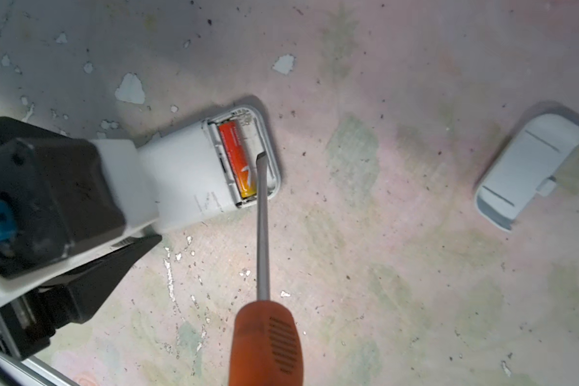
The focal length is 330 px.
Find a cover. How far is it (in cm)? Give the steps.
Location: (527, 169)
Edges: (504, 149), (552, 187)
Size in the image = √((552 - 504)² + (187 - 149)²) = 61 px
Real size ≈ 3.2 cm
Distance = focal length × real size / size in the image = 330 × 3.2 / 61 = 17.3 cm
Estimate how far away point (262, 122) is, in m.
0.201
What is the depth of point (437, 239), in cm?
20.1
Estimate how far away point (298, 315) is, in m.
0.236
